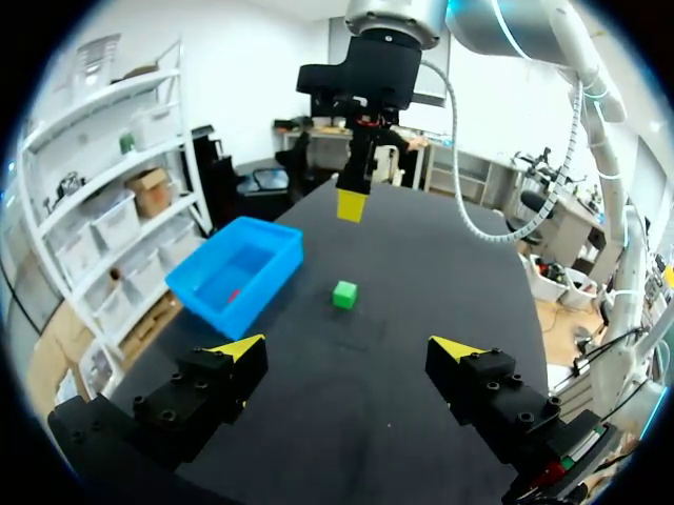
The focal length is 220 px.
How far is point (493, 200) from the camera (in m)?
2.55
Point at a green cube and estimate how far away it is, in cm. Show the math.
Pixel: (344, 296)
Edge pixels: (341, 308), (347, 281)
Apparent size = √((347 − 341)² + (308 − 281)²) = 28 px
Actual size ≈ 4.5 cm
Distance = focal length × actual size ÷ apparent size = 220 × 4.5 ÷ 28 = 35.4 cm
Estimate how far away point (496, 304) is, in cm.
36.9
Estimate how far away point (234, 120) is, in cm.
164.7
